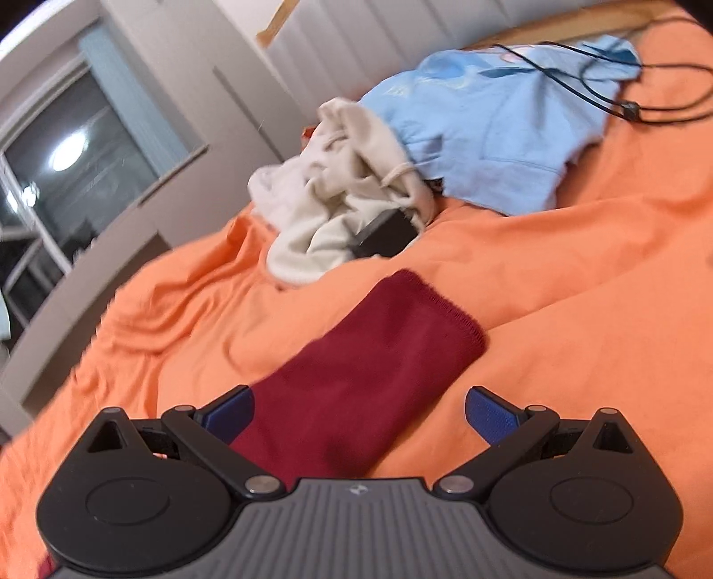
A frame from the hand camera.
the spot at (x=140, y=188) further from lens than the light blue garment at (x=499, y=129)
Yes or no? Yes
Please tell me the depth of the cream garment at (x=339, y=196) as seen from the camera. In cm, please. Around 38.4 cm.
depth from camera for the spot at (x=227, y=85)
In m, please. It's 1.329 m away.
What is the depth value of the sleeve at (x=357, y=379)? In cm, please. I'd estimate 16.5 cm.
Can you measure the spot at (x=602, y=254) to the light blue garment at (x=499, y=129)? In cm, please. ~17.6 cm
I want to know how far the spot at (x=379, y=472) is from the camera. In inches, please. That's 5.3 in.
